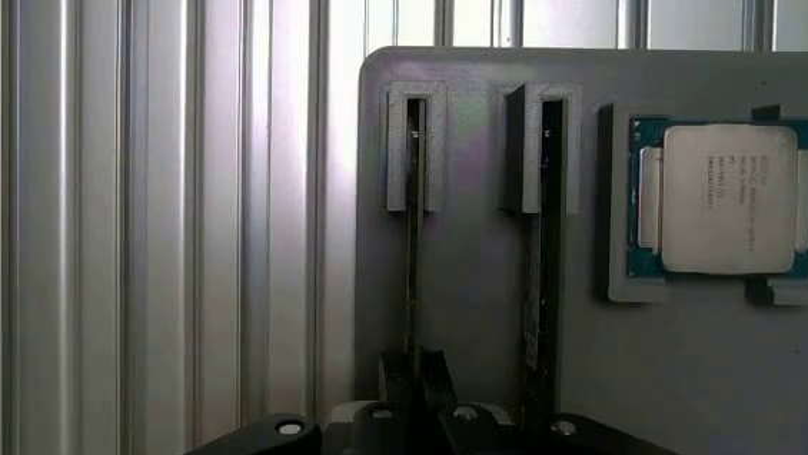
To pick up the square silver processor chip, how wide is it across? 39 millimeters
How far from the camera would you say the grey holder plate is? 174 millimeters
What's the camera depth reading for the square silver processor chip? 157 millimeters
